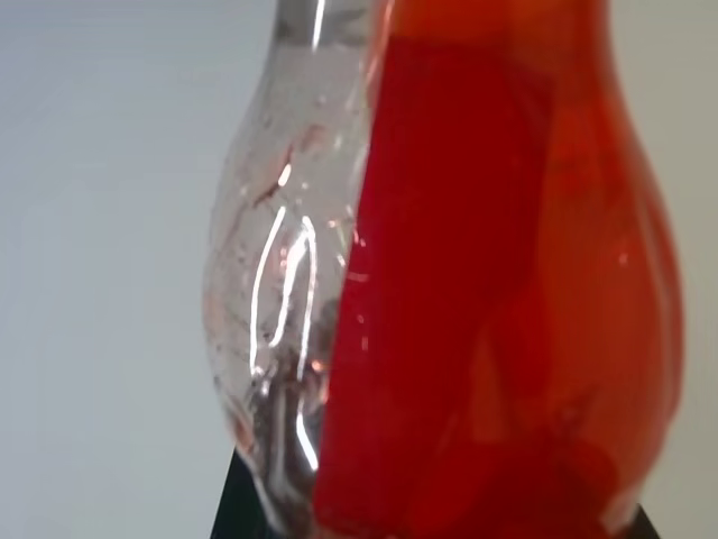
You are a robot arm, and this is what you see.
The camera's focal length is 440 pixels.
### i need the depth for the spot at pixel (x=355, y=427)
(in centimeters)
9.6 centimetres

### The spot at pixel (x=651, y=422) is how far from the camera in centimeters?
24.6 centimetres

### What's the z-distance of the spot at pixel (x=365, y=465) from the camera in centimeters?
7.4 centimetres

### The spot at pixel (x=423, y=457) is how far from the camera in centimeters?
7.9 centimetres

### Give me the depth of the spot at pixel (x=651, y=419). (in centimeters)
24.6 centimetres

### Checking: how far is the spot at pixel (x=671, y=359) from my camera right now in centimeters?
24.4 centimetres

### how far away is the spot at pixel (x=669, y=275) from the camera in this shot
(in centimeters)
24.4 centimetres

